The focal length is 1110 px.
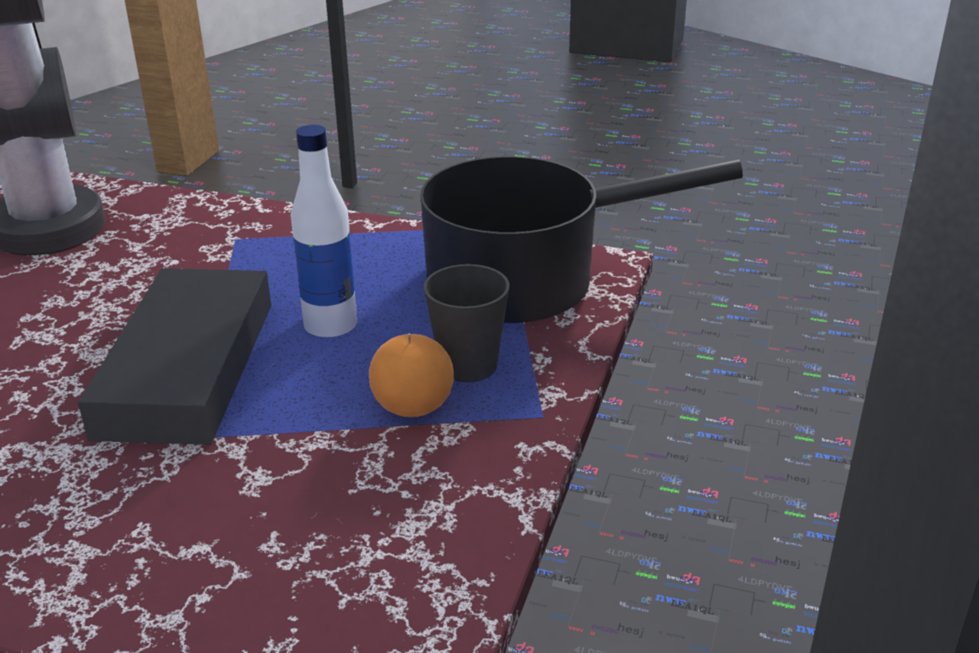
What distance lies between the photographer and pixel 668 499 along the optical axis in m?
2.093

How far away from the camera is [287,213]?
4.859 feet

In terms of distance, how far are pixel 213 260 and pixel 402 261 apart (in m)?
0.235

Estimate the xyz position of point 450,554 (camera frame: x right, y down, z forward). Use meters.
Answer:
(-0.033, 0.194, 0.944)

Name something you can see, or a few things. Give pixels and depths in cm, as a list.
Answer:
- box [177,358]: 111.0 cm
- cup [468,325]: 110.3 cm

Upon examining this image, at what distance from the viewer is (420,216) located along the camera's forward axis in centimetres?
307.8

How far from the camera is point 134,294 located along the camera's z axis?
1310 mm

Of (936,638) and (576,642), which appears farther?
(576,642)

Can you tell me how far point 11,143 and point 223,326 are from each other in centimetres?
41.1

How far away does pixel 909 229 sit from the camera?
1.178 metres

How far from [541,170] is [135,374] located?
21.19 inches

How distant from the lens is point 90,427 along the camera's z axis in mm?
1067

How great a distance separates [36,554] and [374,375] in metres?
0.336

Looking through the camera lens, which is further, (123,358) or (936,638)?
(123,358)

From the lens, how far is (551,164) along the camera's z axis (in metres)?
1.337

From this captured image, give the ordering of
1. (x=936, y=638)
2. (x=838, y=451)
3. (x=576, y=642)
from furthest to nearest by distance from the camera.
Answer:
(x=838, y=451) > (x=576, y=642) > (x=936, y=638)

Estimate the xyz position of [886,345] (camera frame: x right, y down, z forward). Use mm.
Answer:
(437, 21, 1224)

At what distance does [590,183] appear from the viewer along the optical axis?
128.6cm
